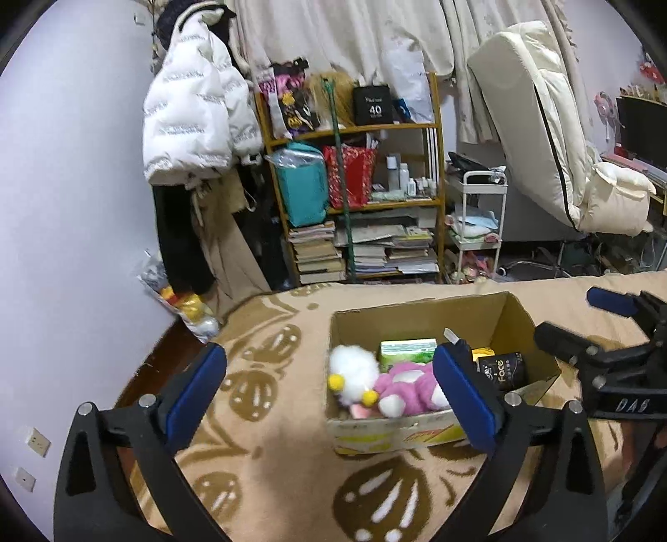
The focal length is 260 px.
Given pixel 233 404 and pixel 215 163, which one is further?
pixel 215 163

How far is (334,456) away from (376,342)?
0.161m

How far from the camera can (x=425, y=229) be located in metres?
1.115

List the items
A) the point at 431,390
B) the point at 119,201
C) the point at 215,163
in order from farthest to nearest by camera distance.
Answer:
the point at 119,201 → the point at 215,163 → the point at 431,390

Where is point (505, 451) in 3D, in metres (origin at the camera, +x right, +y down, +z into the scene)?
(0.047, 0.048, 0.044)

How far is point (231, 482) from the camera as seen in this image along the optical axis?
0.228 meters

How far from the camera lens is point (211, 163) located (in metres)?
0.647

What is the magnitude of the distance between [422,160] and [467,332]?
1039 mm

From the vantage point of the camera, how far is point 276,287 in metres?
1.204

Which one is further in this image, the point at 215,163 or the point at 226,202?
the point at 226,202

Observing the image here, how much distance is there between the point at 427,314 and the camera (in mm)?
304

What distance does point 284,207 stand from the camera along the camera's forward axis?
1.032 m

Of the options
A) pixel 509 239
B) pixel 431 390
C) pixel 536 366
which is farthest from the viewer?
pixel 509 239

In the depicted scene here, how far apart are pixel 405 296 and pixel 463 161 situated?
2.050ft

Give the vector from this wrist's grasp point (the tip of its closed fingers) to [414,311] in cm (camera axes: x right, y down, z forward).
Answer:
(10.5, 1.3, 17.1)

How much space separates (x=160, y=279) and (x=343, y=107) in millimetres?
1002

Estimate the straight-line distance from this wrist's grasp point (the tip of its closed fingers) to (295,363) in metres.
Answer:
0.294

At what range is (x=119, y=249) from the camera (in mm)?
789

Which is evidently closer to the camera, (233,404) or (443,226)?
(233,404)

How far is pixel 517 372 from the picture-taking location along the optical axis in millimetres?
225

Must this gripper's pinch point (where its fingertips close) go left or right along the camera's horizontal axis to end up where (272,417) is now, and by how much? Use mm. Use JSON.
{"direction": "left", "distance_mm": 80}

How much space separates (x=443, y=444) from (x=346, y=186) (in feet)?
3.031

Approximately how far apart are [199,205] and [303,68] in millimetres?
669

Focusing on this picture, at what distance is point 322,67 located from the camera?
89.1 centimetres

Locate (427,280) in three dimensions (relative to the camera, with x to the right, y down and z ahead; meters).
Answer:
(0.470, 0.041, 1.182)

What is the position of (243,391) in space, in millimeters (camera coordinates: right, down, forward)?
(-135, 187, 358)

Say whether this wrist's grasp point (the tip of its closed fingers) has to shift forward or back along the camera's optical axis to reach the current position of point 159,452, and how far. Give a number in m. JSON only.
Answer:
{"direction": "back", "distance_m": 0.087}
